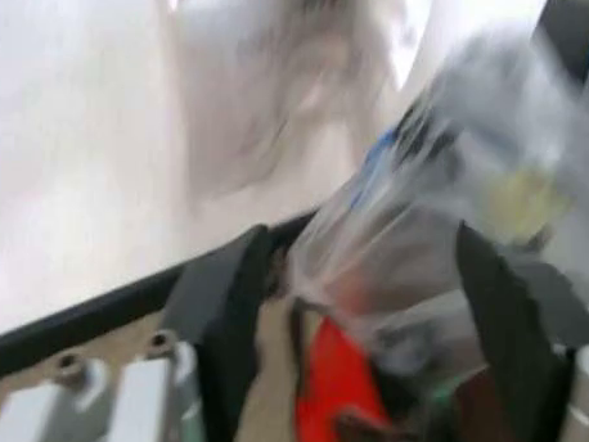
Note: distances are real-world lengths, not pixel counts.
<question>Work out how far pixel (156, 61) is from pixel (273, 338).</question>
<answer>304 millimetres</answer>
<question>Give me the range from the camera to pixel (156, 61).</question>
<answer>392 millimetres</answer>
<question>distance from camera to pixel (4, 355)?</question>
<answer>477 millimetres</answer>
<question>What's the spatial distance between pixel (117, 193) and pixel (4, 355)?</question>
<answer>194 millimetres</answer>
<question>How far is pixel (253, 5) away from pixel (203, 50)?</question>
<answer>51 millimetres</answer>
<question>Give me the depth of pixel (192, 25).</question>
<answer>308 millimetres</answer>
